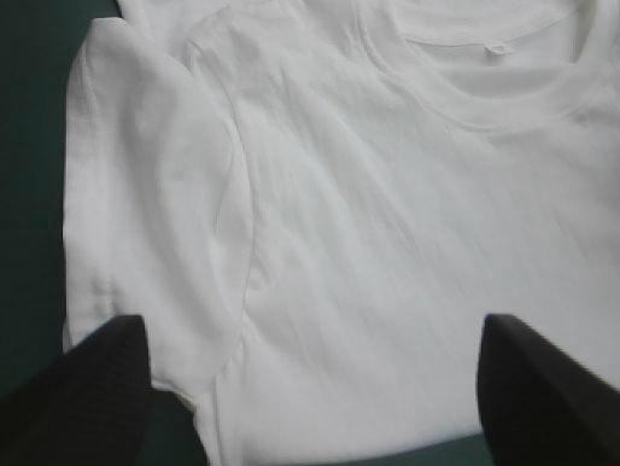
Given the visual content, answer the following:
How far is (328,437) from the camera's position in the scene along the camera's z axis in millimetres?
290

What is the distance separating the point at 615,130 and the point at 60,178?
332mm

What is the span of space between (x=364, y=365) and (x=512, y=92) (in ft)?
0.640

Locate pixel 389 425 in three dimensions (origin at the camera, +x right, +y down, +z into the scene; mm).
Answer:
(39, 95, 301)

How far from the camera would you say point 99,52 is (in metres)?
0.315

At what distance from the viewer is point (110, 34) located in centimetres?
31.1

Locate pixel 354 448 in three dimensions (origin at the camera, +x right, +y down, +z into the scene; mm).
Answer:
(21, 103, 293)

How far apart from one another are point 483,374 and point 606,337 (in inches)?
10.29

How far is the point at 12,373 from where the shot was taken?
27.6 cm

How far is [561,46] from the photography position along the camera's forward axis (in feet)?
1.279

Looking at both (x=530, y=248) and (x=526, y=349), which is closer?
(x=526, y=349)

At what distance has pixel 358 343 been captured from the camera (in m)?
0.308

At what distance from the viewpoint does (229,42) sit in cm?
33.6

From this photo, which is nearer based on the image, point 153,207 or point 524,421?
point 524,421

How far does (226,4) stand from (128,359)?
29.2 centimetres

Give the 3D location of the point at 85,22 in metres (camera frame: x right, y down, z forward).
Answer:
(-0.124, -0.117, 0.327)

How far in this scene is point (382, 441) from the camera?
0.298m

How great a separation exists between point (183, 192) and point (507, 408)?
0.721 feet

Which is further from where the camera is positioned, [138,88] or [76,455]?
[138,88]

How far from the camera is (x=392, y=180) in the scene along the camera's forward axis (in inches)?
13.28

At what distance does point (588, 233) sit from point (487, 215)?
64 millimetres
